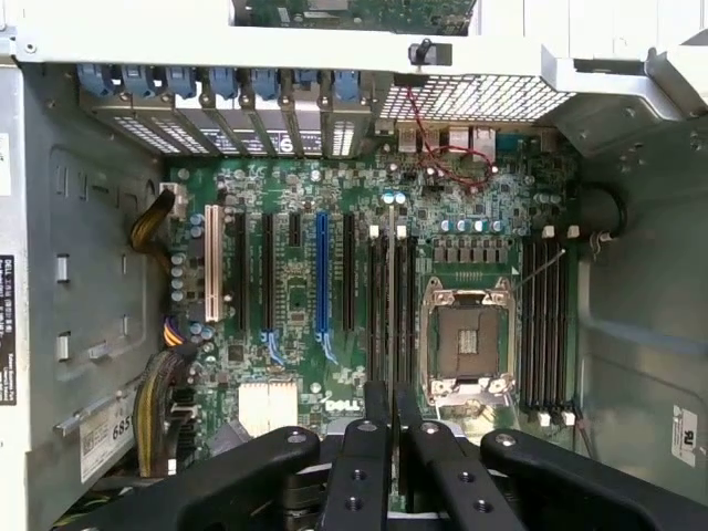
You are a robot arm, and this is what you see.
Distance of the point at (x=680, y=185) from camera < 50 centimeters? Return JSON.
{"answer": true}

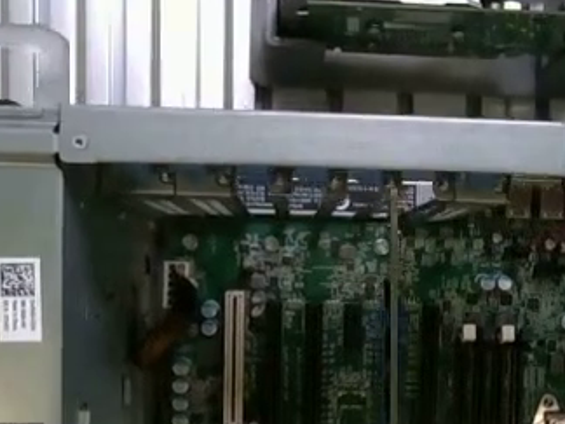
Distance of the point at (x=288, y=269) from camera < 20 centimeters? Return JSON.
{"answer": false}

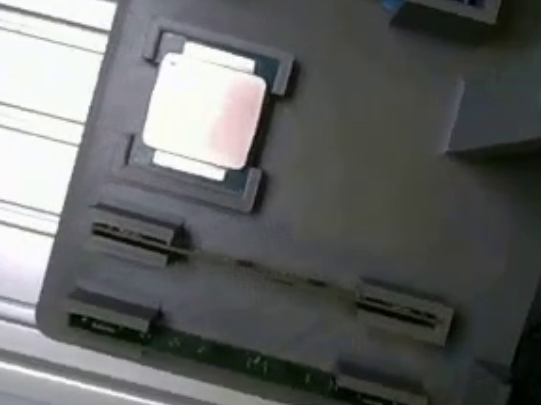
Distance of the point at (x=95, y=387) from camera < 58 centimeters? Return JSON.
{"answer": true}

